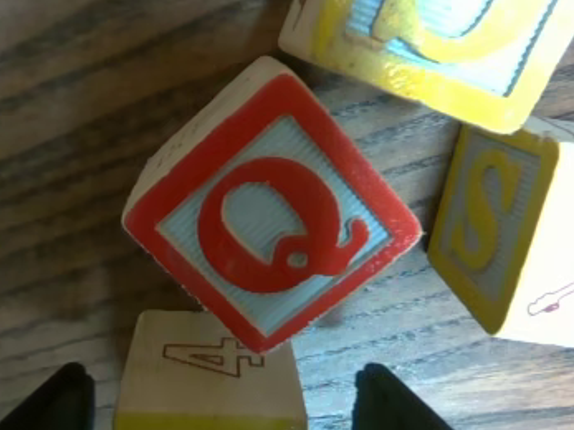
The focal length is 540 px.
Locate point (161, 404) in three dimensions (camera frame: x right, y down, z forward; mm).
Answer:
(-19, 29, 81)

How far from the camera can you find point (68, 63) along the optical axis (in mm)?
89

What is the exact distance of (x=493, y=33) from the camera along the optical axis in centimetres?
6.6

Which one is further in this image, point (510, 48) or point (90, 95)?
point (90, 95)

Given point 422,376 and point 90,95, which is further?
point 422,376

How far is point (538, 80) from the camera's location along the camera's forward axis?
0.068 meters

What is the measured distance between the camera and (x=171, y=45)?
9.0 centimetres

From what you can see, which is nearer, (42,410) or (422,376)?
(42,410)

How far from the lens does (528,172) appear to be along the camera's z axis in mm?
78

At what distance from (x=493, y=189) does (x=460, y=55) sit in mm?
28

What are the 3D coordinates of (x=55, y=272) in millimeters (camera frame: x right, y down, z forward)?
(-46, 11, 101)

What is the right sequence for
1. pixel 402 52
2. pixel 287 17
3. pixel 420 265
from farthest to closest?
pixel 420 265 > pixel 287 17 > pixel 402 52

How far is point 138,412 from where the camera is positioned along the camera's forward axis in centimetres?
8.0

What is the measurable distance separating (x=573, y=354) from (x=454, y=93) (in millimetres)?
78

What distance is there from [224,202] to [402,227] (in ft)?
0.077

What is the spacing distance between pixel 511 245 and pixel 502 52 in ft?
0.091

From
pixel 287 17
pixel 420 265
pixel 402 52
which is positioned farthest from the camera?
pixel 420 265

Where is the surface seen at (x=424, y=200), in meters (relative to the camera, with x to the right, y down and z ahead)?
(0.025, -0.003, 0.105)

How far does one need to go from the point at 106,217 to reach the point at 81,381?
31mm

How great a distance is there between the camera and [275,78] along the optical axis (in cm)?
6.5

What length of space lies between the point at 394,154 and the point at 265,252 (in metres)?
0.040

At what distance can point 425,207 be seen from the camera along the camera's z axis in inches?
4.14

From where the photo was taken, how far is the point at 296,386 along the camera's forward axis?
89mm
